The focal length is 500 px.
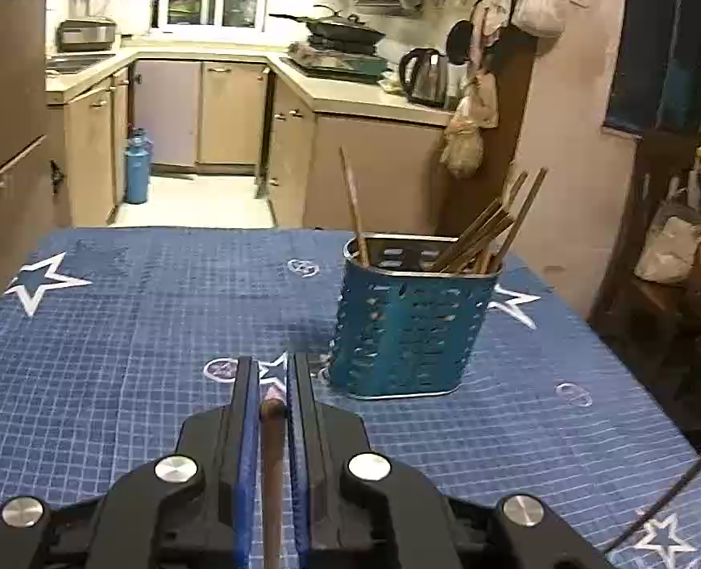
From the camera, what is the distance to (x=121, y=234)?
68.2 cm

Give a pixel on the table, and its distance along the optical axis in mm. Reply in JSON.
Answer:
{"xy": [109, 335], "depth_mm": 481}

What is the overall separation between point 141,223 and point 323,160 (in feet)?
3.847

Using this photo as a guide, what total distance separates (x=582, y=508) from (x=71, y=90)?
1.672m

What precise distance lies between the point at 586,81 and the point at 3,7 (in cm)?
160.0

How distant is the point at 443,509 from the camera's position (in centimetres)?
7.3

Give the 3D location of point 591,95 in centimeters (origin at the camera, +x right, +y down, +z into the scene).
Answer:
(81.6, -59.6, 141.2)

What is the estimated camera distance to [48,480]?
0.313m

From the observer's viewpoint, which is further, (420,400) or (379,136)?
(379,136)

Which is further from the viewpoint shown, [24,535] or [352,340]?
[352,340]

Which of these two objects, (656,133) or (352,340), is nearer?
(352,340)

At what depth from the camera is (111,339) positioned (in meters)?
0.476

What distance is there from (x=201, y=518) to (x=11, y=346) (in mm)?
487

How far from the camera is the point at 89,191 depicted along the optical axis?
1.670 m

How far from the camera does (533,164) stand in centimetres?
147.5

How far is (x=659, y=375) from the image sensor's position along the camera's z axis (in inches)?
62.33

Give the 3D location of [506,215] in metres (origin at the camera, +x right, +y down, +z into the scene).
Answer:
(0.124, -0.052, 0.376)

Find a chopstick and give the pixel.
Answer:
(270, 521)

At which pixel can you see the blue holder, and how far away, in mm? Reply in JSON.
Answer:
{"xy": [411, 335], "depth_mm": 450}

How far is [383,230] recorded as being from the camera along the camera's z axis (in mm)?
1820
